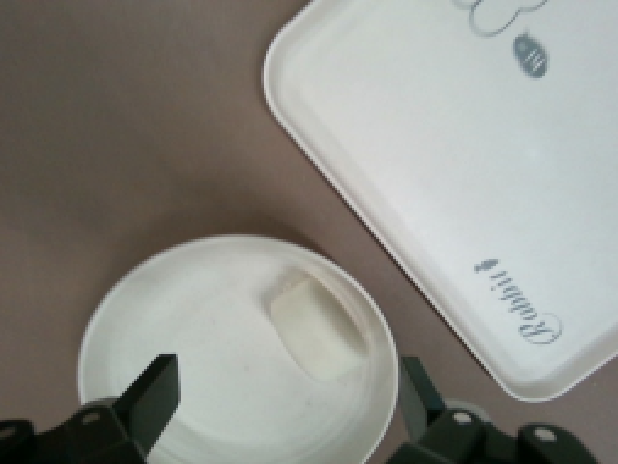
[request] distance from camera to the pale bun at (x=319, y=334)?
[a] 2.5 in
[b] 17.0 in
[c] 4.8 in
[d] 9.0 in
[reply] [d] 9.0 in
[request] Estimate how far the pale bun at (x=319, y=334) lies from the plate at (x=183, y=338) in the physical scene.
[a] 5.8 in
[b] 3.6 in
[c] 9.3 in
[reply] [b] 3.6 in
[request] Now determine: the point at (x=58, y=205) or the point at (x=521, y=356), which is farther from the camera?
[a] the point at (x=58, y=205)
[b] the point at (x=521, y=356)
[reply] [b] the point at (x=521, y=356)
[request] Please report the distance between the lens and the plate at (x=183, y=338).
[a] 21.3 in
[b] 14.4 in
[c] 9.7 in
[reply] [c] 9.7 in
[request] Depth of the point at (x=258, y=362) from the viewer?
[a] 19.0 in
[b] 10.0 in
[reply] [b] 10.0 in
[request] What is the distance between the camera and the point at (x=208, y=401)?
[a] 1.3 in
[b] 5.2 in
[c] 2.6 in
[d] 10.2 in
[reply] [d] 10.2 in
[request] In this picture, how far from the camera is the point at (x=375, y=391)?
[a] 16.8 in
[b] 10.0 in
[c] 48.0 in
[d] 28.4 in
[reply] [b] 10.0 in
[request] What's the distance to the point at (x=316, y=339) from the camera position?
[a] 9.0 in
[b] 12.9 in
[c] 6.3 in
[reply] [a] 9.0 in
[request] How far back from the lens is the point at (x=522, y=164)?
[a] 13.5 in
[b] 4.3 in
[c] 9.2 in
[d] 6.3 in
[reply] [c] 9.2 in
